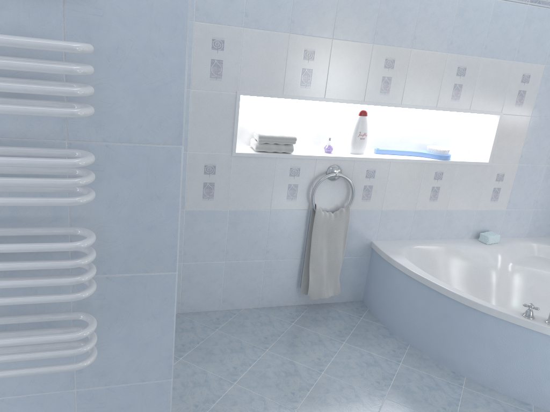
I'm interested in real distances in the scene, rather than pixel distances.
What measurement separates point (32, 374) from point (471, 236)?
9.97ft

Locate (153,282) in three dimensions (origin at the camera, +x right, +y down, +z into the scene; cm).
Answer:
(-31, 20, 122)

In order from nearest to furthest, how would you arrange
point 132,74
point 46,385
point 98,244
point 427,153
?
1. point 132,74
2. point 98,244
3. point 46,385
4. point 427,153

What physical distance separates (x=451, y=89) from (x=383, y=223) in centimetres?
94

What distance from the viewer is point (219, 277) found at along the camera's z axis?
290 cm

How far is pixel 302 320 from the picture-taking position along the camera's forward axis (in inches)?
117

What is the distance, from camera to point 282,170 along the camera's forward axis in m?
2.79

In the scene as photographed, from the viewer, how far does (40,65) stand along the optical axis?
868mm

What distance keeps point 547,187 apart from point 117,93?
11.0 ft

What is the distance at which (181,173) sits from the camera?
3.78ft

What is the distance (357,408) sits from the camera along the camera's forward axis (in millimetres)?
2268

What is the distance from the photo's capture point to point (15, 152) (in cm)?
98

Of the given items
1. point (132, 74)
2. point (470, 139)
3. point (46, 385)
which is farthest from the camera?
point (470, 139)

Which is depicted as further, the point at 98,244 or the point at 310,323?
the point at 310,323

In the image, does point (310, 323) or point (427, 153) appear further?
point (427, 153)

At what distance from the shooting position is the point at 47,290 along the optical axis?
115 centimetres

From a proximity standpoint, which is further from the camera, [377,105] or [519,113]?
[519,113]

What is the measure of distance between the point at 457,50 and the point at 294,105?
1.04 metres

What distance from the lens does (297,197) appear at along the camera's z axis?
288 cm

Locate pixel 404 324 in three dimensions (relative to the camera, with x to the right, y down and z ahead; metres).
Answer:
(0.78, 0.71, 2.86)

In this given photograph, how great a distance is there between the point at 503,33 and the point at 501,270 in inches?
60.4

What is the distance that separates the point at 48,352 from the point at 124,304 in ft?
0.70

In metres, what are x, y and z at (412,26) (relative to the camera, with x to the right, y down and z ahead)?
(0.79, -1.03, 2.74)
